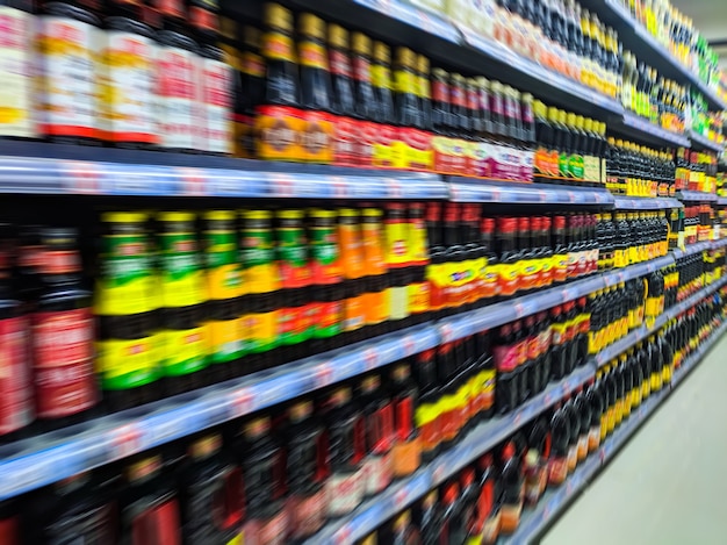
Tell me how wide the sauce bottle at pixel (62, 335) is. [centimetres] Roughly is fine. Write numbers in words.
seven centimetres
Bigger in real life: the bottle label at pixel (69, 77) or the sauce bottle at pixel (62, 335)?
the sauce bottle
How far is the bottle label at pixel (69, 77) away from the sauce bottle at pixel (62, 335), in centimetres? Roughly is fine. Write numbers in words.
thirty-two centimetres
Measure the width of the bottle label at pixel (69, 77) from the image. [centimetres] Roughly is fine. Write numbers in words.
six centimetres
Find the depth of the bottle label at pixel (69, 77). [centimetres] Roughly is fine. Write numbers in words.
ninety-nine centimetres
